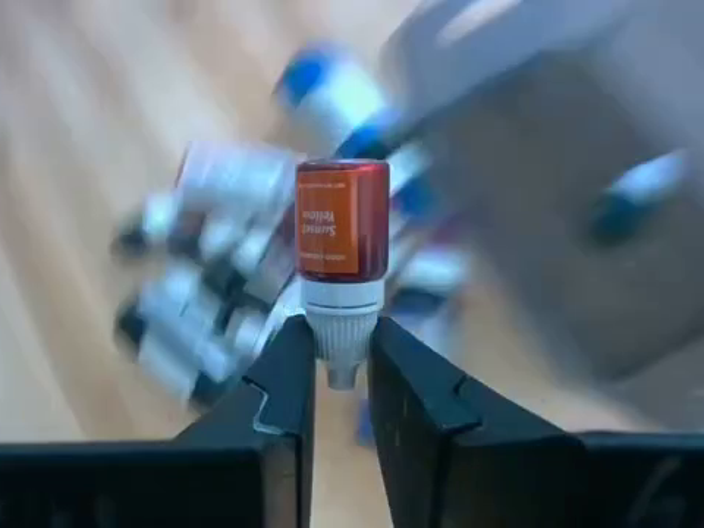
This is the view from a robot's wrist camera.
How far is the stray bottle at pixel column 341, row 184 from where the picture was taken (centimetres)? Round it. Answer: about 9 cm
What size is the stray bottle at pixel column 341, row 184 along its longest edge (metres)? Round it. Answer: about 0.05 m
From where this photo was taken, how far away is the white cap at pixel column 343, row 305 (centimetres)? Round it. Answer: about 9 cm
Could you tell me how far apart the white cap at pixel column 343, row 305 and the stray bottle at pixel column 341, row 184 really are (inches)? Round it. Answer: about 1 in
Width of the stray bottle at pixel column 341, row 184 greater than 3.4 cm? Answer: nope
